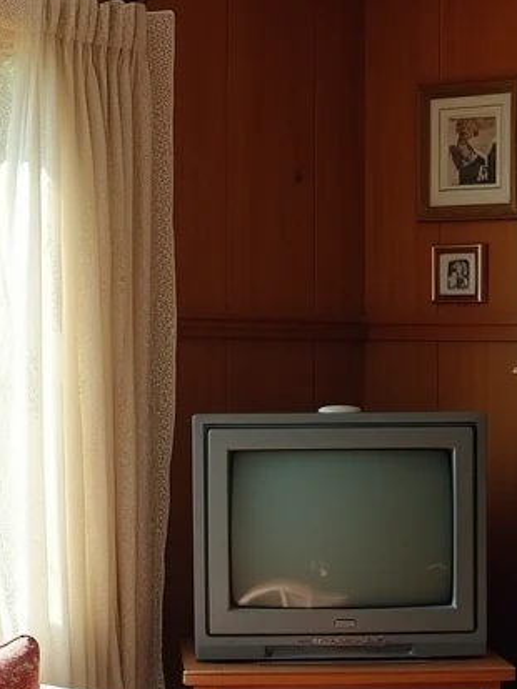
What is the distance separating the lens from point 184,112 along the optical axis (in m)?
5.89

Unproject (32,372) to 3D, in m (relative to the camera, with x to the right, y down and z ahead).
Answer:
(-0.58, 0.07, 5.25)

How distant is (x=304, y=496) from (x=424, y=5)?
1694 millimetres

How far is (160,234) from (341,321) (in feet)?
2.89

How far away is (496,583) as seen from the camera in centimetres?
601

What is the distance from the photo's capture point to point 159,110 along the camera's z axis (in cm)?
561

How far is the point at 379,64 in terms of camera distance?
20.8 ft

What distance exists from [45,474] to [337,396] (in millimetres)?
1346

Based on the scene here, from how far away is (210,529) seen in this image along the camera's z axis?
5.35 m

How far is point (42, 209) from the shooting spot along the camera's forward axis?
531cm

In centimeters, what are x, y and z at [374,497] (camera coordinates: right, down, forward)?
(31, 41, 540)

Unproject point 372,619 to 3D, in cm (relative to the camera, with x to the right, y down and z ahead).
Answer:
(30, 73, 535)

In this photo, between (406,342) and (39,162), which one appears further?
(406,342)

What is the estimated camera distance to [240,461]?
5.40 m

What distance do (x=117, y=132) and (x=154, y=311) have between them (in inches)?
19.9

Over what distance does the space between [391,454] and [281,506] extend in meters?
0.33

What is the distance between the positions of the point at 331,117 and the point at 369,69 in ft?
0.70

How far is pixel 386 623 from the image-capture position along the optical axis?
535cm

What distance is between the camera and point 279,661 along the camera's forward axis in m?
5.31

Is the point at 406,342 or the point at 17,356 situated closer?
the point at 17,356
